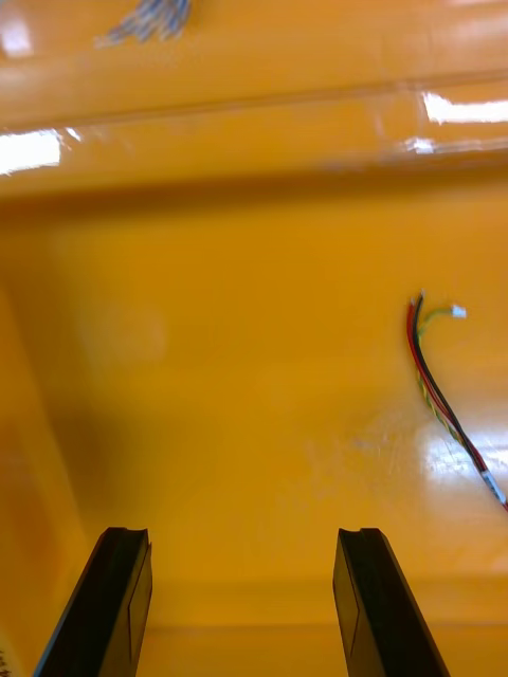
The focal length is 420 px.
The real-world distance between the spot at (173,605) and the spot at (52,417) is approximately 149 millimeters.
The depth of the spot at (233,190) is 165 millimeters.
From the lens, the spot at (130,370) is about 199 millimeters away.
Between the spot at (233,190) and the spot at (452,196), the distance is 87 millimeters.
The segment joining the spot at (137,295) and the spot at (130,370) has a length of 38 millimeters.
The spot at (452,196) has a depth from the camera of 164 millimeters.
